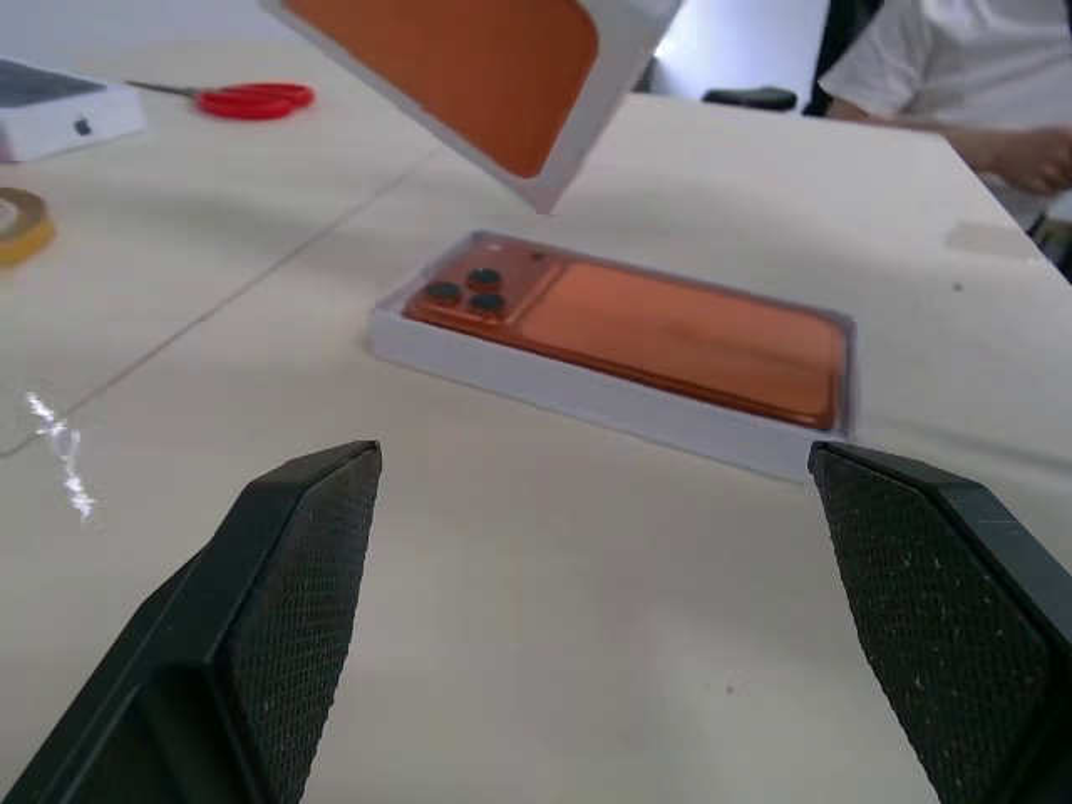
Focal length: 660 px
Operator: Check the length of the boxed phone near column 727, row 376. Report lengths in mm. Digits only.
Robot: 176
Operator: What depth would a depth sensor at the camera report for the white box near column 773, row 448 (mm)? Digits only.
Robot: 215
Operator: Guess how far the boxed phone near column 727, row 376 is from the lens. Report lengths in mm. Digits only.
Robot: 226
